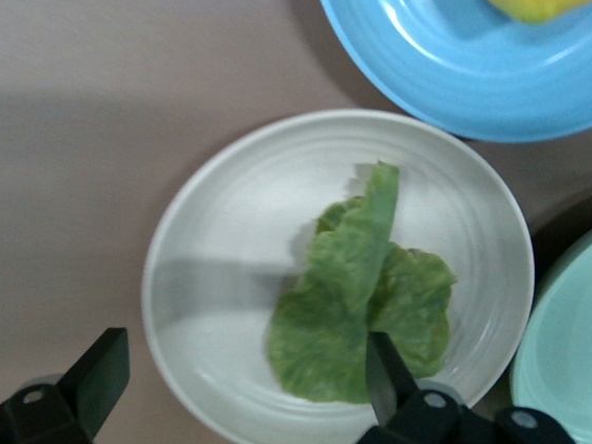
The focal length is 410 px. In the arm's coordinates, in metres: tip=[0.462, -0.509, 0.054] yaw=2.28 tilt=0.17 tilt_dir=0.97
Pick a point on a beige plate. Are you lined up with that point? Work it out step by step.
Beige plate: at (218, 286)
Spot straight below the gripper: (250, 284)
Gap right in the picture ≈ -0.017 m
Gap up in the picture ≈ 0.000 m
Picture right, in the arm's axes = (cos(yaw), sin(yaw)) = (cos(2.28), sin(2.28)) = (-0.651, 0.759)
Picture up, in the arm's axes = (-sin(yaw), cos(yaw)) = (-0.759, -0.651)
Move = gap right × picture right + gap up × picture up = -0.017 × (-0.651, 0.759) + 0.000 × (-0.759, -0.651) = (0.011, -0.013) m
Goal = tip + move = (0.462, -0.509) + (0.011, -0.013) = (0.473, -0.522) m
Distance to move = √(0.011² + (-0.013)²) = 0.017 m
Lined up (within 0.02 m)? 0.017 < 0.02, so yes
